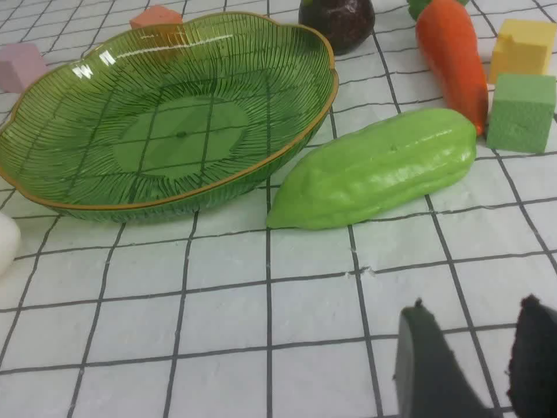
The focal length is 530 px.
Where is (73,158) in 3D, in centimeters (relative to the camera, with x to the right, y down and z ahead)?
(-15.7, -3.9, 40.2)

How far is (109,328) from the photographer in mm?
279

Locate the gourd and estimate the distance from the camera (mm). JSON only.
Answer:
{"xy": [375, 168], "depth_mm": 282}

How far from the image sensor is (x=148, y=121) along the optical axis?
429 millimetres

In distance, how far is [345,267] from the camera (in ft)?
0.93

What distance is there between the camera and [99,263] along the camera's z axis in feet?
1.03

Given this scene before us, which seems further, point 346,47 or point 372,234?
point 346,47

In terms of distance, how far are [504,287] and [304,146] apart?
0.14m

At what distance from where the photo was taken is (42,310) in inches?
11.61

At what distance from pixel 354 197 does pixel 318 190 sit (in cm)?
2.0

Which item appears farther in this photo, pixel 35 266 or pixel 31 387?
pixel 35 266

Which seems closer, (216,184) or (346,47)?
(216,184)

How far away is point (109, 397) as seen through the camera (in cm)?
24.9

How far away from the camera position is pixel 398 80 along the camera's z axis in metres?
0.41

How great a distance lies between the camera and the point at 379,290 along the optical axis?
270 millimetres

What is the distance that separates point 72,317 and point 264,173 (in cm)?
13.5

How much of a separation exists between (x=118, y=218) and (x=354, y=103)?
0.633ft

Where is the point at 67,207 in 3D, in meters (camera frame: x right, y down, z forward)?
(-0.122, -0.001, 0.302)
